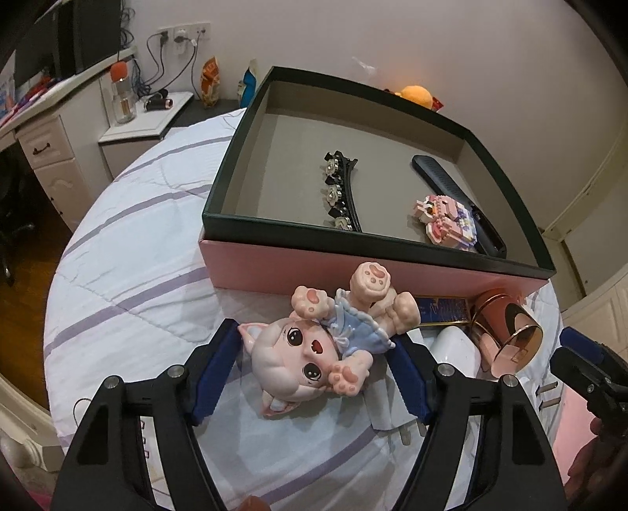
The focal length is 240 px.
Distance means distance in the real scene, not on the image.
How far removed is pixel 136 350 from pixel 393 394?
5.33 inches

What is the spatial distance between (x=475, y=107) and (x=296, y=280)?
1441mm

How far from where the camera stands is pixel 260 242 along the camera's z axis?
99 millimetres

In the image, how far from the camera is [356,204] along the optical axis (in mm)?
187

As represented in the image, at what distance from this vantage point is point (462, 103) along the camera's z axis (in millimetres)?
873

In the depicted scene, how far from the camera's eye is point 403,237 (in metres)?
0.18

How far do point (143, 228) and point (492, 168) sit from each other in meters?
0.36

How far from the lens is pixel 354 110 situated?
25.1 centimetres

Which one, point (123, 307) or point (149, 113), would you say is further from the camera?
point (149, 113)

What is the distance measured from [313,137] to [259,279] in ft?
0.57

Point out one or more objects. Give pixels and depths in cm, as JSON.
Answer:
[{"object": "open pink box", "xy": [275, 267], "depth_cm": 11.4}]

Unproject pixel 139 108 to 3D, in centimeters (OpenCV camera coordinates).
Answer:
(-71.7, -63.6, 68.6)

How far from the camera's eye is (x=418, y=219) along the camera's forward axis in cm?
19.5

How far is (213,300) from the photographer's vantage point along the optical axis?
126 mm

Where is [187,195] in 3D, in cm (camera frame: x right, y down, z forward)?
(-9.0, -4.7, 15.9)

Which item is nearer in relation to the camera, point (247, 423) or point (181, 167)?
point (247, 423)

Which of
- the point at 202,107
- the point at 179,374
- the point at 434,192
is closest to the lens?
the point at 179,374

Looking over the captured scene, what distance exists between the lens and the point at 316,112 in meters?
0.25
